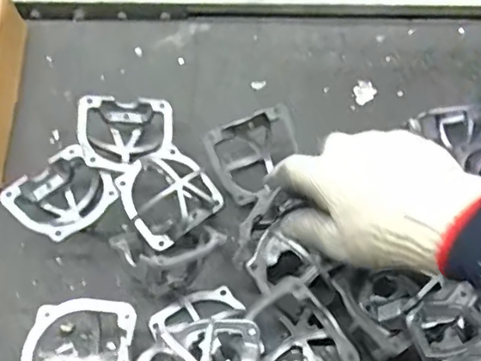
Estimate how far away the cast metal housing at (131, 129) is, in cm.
54.9
